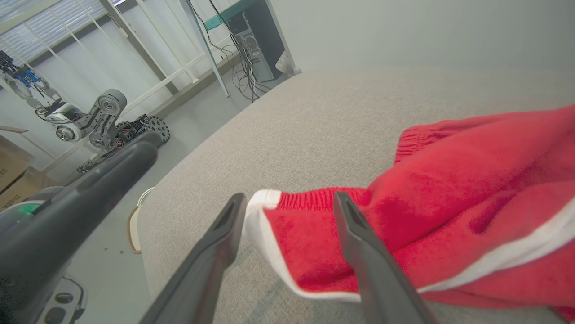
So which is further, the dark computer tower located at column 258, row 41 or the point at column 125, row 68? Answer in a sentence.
Comparing the dark computer tower located at column 258, row 41 with the point at column 125, row 68, the object at greater depth is the point at column 125, row 68.
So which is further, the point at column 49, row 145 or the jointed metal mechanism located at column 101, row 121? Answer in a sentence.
From the camera's viewpoint, the farther of the point at column 49, row 145 and the jointed metal mechanism located at column 101, row 121 is the point at column 49, row 145.
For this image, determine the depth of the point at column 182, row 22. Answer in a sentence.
From the lens, the point at column 182, row 22 is about 1.75 m away.
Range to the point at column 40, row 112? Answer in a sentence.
The estimated depth of the point at column 40, row 112 from the camera is 1.37 m.
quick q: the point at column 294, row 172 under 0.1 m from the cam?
No
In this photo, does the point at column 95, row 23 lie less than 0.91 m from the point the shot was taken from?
No
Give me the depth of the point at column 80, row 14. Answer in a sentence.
From where the picture was taken, the point at column 80, row 14 is about 1.44 m away.
